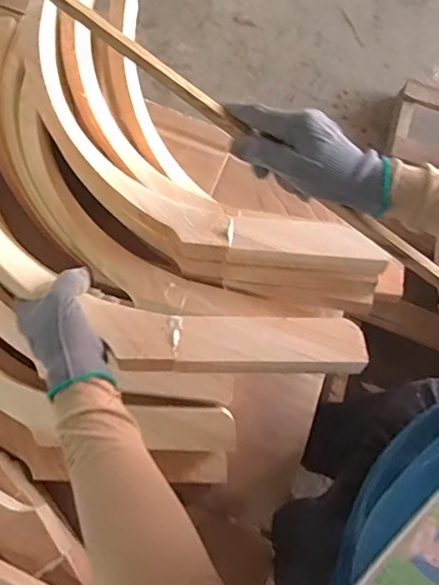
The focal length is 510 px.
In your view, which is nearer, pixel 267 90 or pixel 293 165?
pixel 293 165

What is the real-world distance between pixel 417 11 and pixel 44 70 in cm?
156.5

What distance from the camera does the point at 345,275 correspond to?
0.596 metres

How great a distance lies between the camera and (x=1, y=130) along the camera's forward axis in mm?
731

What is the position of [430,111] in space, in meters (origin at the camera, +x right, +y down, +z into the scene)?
(0.636, -0.546, 1.493)

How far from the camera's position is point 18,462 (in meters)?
0.644

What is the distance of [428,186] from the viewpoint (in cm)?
39.4

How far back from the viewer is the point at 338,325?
1.660 feet

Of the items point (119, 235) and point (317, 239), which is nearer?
point (317, 239)

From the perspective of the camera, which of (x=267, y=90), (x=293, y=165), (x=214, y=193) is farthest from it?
(x=267, y=90)

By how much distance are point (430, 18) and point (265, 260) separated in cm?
157.9

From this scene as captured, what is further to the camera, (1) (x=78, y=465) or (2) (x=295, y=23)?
(2) (x=295, y=23)

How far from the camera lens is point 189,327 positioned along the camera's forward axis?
19.44 inches

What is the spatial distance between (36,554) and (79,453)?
231 mm

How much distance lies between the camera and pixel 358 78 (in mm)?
1613

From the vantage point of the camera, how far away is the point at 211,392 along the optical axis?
66.4cm

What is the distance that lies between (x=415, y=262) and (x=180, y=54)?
4.507 ft

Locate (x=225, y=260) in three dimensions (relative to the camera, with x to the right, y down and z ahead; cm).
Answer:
(0.7, -3.9, 59.8)

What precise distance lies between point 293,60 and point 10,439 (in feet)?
4.674

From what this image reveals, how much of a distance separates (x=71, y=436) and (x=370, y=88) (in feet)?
5.091

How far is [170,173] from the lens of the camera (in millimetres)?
734

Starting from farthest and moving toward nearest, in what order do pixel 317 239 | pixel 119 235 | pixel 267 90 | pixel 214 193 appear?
pixel 267 90
pixel 214 193
pixel 119 235
pixel 317 239

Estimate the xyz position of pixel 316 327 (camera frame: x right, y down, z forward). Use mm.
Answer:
(93, 32, 504)
